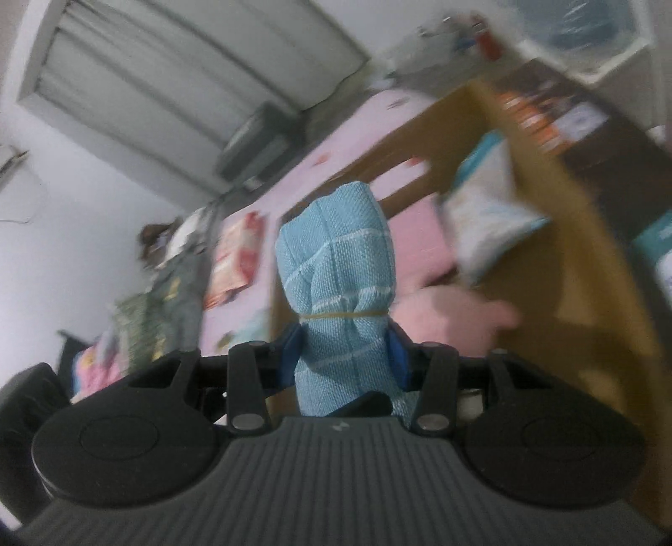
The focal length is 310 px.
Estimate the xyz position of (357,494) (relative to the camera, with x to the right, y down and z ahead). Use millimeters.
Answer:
(2, 38, 39)

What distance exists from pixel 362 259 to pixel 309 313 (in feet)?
0.10

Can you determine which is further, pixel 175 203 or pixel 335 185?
pixel 175 203

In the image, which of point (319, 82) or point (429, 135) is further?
point (319, 82)

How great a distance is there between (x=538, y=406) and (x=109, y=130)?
10.874 ft

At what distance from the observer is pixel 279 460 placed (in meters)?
0.05

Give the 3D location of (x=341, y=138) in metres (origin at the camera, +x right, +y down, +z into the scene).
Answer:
(-0.004, -0.263, 0.659)

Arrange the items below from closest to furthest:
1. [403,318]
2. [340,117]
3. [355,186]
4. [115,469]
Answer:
[115,469] → [355,186] → [403,318] → [340,117]

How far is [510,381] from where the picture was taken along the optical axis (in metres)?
0.07

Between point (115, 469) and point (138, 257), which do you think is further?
point (138, 257)

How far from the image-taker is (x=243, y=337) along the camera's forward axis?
351mm

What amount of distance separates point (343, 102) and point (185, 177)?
5.674 feet

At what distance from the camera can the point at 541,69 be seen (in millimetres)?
405

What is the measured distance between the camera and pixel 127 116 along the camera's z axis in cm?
211.3

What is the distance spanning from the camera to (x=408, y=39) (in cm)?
158.1

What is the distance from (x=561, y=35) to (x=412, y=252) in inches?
20.83

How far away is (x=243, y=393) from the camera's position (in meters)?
0.07

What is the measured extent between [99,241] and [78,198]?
0.55 meters

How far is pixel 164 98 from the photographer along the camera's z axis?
2.07 m

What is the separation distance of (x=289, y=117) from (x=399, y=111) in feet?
5.69

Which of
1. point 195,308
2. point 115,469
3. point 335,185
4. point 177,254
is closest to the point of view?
point 115,469

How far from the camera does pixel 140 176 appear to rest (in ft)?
7.82

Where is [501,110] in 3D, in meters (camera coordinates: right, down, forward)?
(0.131, -0.122, 0.216)
